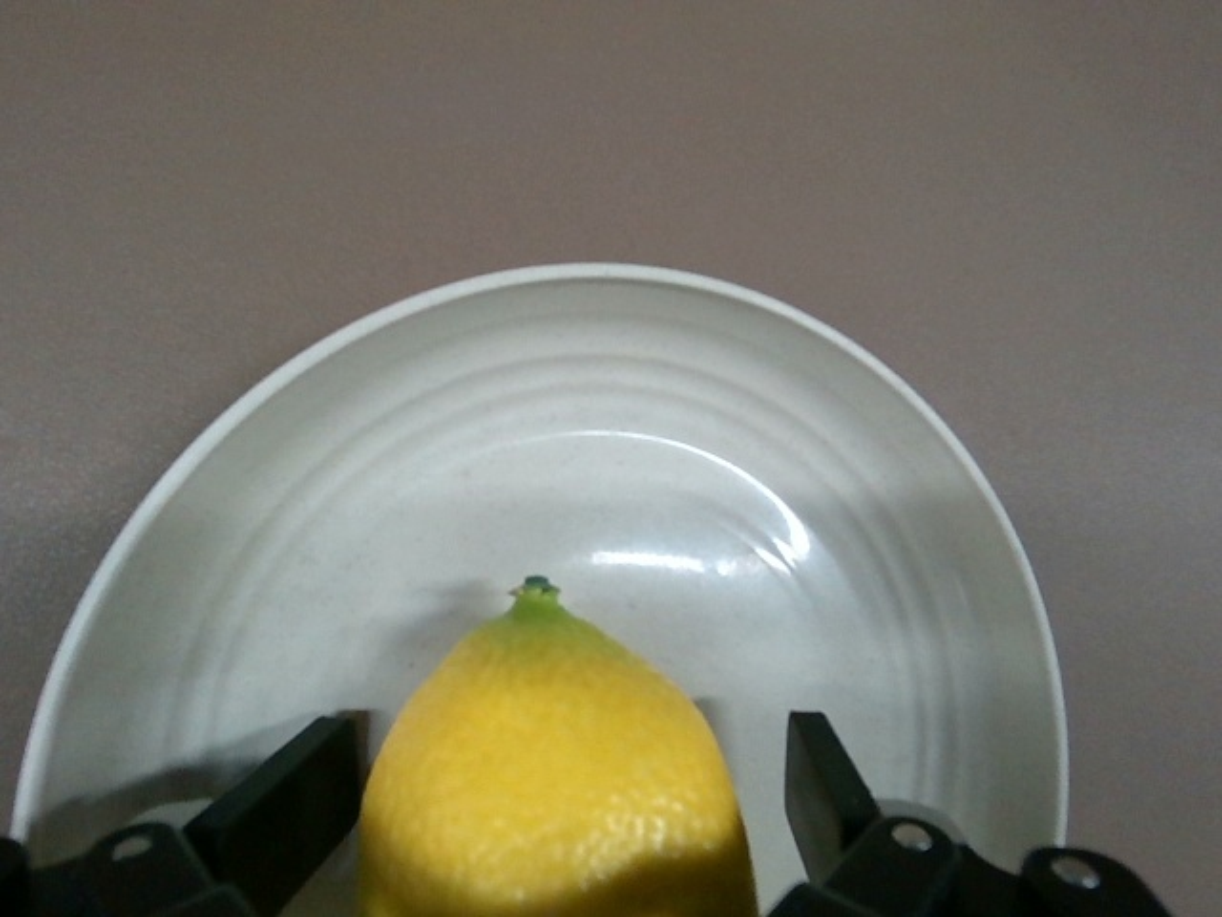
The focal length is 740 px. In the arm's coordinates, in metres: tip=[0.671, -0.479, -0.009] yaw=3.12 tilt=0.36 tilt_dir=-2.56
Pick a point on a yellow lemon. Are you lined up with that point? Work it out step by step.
Yellow lemon: at (556, 767)
Going straight down, the gripper lands at: (570, 746)
Offset right in the image ≈ -0.016 m
Offset up in the image ≈ 0.014 m (measured parallel to the ground, though from here the point appears below the landing spot)
Image right, in the arm's axes = (cos(yaw), sin(yaw)) = (cos(3.12), sin(3.12)) = (-1.000, 0.022)
Image up, in the arm's axes = (-sin(yaw), cos(yaw)) = (-0.022, -1.000)
Move = offset right * image right + offset up * image up = -0.016 * (-1.000, 0.022) + 0.014 * (-0.022, -1.000) = (0.016, -0.014) m
New position = tip + move = (0.671, -0.479) + (0.016, -0.014) = (0.687, -0.493) m
Distance to move = sqrt(0.016^2 + (-0.014)^2) = 0.021 m
Lined up (within 0.02 m)? 0.021 >= 0.02, so no
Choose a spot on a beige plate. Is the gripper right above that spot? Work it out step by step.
Beige plate: at (631, 440)
Going straight down, the gripper lands at: (570, 746)
Offset right in the image ≈ 0.011 m
Offset up in the image ≈ 0.066 m
Image right, in the arm's axes = (cos(yaw), sin(yaw)) = (cos(3.12), sin(3.12)) = (-1.000, 0.022)
Image up, in the arm's axes = (-sin(yaw), cos(yaw)) = (-0.022, -1.000)
Move = offset right * image right + offset up * image up = 0.011 * (-1.000, 0.022) + 0.066 * (-0.022, -1.000) = (-0.012, -0.066) m
New position = tip + move = (0.671, -0.479) + (-0.012, -0.066) = (0.659, -0.545) m
Distance to move = sqrt((-0.012)^2 + (-0.066)^2) = 0.067 m
Lined up (within 0.02 m)? 0.067 >= 0.02, so no
